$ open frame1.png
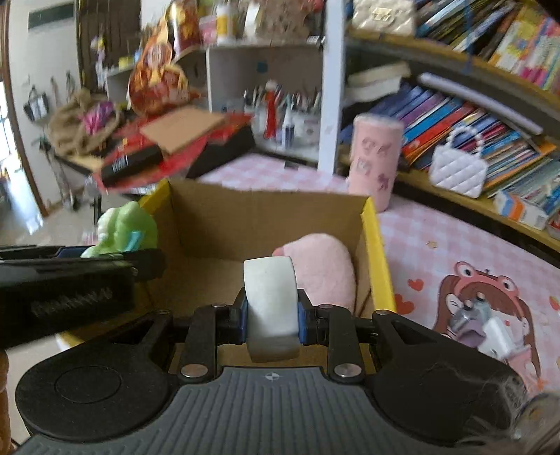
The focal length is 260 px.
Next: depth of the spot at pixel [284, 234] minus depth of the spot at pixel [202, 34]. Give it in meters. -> -0.335
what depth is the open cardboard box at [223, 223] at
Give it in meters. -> 0.318
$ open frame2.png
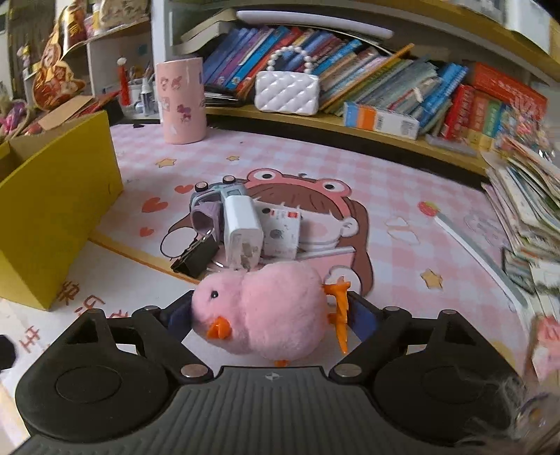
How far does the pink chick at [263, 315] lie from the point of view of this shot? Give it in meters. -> 0.107
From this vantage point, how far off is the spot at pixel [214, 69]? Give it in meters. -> 0.538
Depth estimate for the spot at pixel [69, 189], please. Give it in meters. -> 0.211
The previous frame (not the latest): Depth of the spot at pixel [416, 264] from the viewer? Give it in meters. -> 0.351
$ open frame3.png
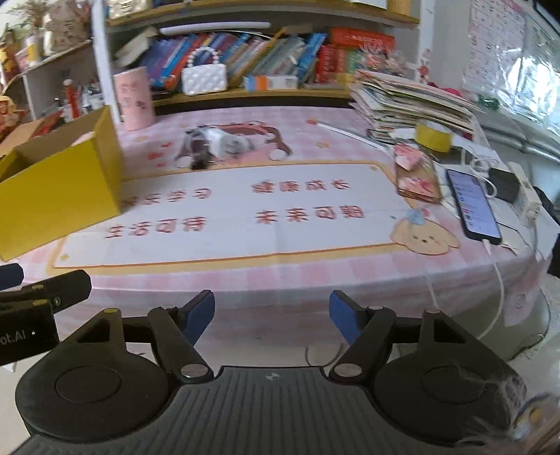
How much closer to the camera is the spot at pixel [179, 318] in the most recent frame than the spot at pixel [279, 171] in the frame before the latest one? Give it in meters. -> 0.281
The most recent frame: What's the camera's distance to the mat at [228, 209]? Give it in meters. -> 0.332
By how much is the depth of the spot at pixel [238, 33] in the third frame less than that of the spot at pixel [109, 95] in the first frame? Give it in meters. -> 0.430
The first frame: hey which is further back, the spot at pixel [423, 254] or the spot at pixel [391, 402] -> spot at pixel [423, 254]
